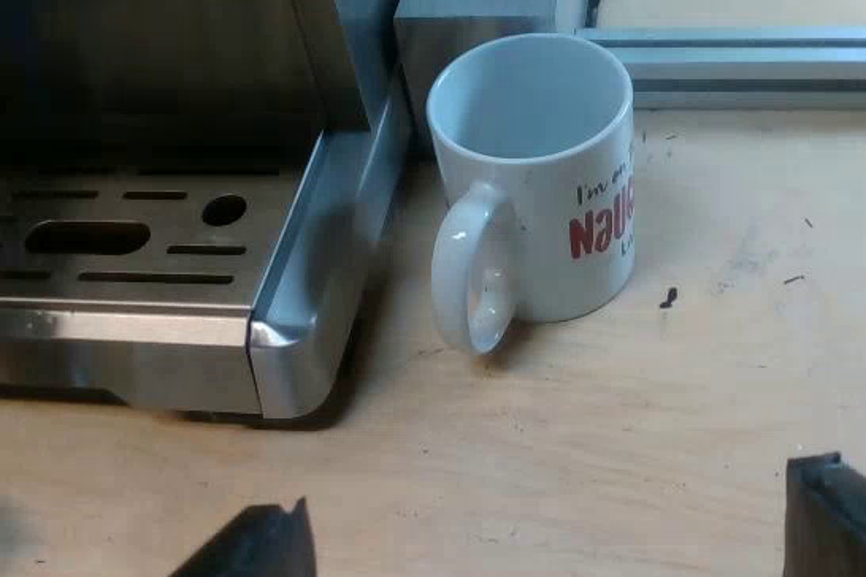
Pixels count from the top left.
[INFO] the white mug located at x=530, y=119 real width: 75 millimetres
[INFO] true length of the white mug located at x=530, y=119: 121 millimetres
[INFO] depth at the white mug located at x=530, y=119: 428 millimetres
